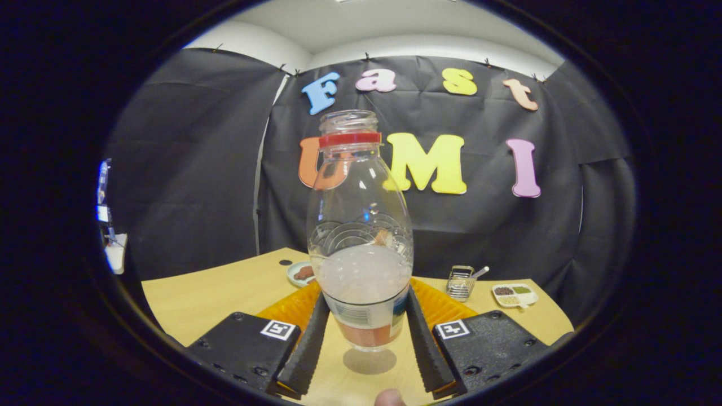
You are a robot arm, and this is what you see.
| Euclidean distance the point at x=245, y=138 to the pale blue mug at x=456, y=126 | pale blue mug not found |
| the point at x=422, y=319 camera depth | 8.1 cm |
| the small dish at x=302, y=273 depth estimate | 56.1 cm |
